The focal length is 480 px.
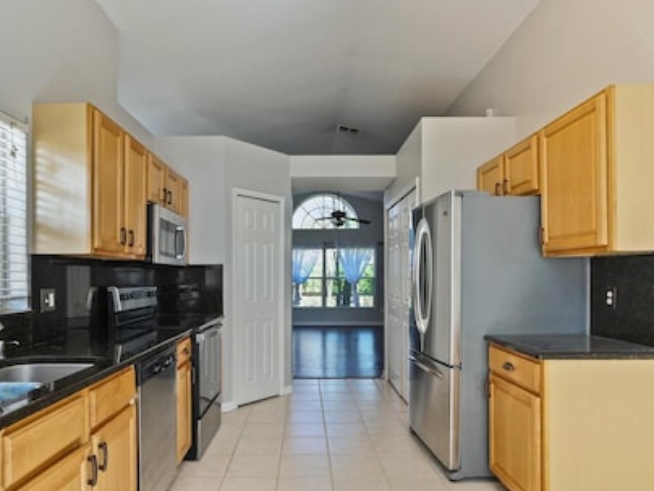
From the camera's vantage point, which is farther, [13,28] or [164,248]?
[164,248]

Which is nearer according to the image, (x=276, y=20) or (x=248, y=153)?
(x=276, y=20)

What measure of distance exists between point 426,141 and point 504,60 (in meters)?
0.84

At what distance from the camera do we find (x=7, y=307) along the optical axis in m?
2.13

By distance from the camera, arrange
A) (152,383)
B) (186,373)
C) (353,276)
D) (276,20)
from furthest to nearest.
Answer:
1. (353,276)
2. (276,20)
3. (186,373)
4. (152,383)

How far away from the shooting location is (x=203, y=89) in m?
4.83

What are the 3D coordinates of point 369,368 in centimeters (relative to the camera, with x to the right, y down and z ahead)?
(57, 170, 655)

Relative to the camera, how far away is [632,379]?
2219mm

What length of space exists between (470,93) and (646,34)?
2459mm

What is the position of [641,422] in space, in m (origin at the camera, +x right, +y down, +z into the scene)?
(1.41, 0.80, 2.20)

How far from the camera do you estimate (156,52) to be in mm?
4010

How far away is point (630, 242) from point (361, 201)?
1082 centimetres

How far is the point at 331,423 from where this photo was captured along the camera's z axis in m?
3.95

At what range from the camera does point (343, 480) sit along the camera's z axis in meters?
2.79

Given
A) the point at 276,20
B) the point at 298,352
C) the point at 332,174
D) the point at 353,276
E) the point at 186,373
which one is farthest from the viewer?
the point at 353,276

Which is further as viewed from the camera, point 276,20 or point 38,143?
point 276,20

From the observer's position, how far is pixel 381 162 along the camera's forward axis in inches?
221

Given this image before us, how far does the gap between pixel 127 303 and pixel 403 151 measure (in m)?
3.15

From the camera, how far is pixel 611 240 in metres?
2.26

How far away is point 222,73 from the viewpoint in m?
4.49

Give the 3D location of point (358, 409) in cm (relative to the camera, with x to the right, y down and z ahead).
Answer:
(29, 153, 441)

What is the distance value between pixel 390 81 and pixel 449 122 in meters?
0.88

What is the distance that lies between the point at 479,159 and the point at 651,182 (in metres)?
1.98
